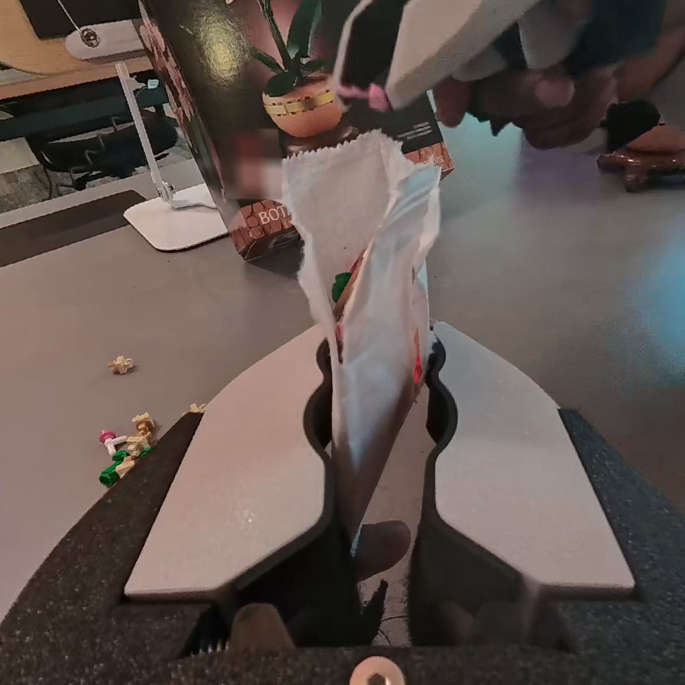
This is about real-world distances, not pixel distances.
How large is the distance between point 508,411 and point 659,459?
0.143 m

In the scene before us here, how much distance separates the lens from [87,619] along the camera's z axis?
0.202 ft

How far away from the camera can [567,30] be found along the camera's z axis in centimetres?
14.5

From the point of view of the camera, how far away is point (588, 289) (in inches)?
11.55

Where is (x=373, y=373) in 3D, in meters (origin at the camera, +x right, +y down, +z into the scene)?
(0.007, 0.006, 0.088)

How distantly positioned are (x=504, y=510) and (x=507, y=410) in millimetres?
25

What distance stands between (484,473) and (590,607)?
25mm

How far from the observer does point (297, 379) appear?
104mm

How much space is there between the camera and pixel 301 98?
36.3 cm

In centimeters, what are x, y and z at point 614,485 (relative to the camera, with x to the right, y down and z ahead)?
(4.5, 2.4, 7.3)

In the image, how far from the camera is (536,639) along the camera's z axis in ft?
0.202

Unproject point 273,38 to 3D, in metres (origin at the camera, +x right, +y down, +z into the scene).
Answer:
(-0.046, -0.218, 0.356)

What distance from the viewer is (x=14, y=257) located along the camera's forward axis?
0.497 meters

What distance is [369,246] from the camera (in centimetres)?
8.1

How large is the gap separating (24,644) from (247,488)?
0.033 m

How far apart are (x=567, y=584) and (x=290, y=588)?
3.9 cm

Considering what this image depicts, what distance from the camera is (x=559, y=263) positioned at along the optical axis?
32.5 cm
